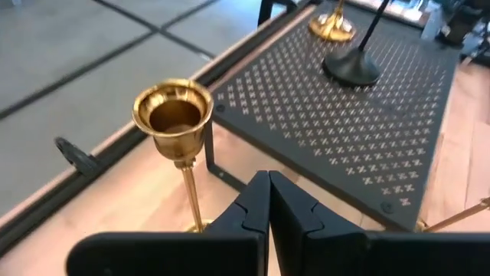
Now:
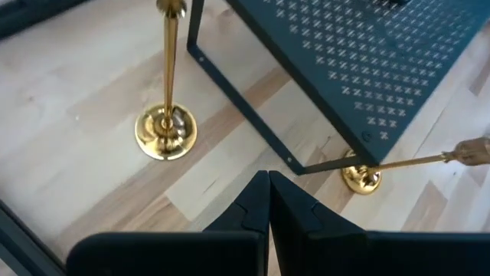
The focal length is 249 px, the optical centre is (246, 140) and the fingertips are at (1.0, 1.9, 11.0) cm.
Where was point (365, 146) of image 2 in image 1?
[389, 217]
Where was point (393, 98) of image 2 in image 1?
[399, 164]
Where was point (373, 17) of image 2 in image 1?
[351, 103]
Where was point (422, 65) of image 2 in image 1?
[413, 126]
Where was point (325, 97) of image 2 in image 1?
[334, 184]
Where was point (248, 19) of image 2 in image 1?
[248, 138]
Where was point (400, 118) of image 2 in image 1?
[414, 180]
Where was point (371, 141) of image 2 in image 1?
[394, 211]
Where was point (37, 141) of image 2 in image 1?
out of view
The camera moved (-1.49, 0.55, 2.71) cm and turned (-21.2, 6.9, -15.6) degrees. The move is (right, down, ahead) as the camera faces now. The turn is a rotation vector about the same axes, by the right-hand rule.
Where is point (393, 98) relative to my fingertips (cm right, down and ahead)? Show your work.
In image 1: (399, 164)
Lens distortion: small
Corrected for the turn = (399, 164) rotated by (21.2, -6.9, 15.6) degrees = (362, 108)
Parallax in x = 362 − 393 = -31 px
Pixels from centre = 362 − 246 = 116 px
Depth = (focal length × move right − pixels from centre × move ahead) / parallax = (249 × (-1.49) − 116 × 2.71) / (-31) = (-371.01 − 314.36) / (-31) = -685.37 / (-31) = 22.1 cm
Right of the camera ≈ 13.2 cm
Down from the camera ≈ -3.8 cm
From the fingertips = (right, down, depth) − fingertips = (13.2, -3.8, 22.1) − (1.0, 1.9, 11.0) = (12.2, -5.7, 11.1) cm
Between the fingers? no
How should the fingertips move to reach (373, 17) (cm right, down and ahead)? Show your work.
In image 1: (351, 103)
Lens distortion: small
Corrected for the turn = (351, 103) rotated by (21.2, -6.9, 15.6) degrees = (346, 33)
Parallax in x = 346 − 373 = -27 px
Pixels from centre = 346 − 246 = 100 px
Depth = (focal length × move right − pixels from centre × move ahead) / parallax = (249 × (-1.49) − 100 × 2.71) / (-27) = (-371.01 − 271) / (-27) = -642.01 / (-27) = 23.8 cm
Right of the camera ≈ 12.3 cm
Down from the camera ≈ -12.0 cm
From the fingertips = (right, down, depth) − fingertips = (12.3, -12.0, 23.8) − (1.0, 1.9, 11.0) = (11.3, -13.9, 12.8) cm
Between the fingers? no
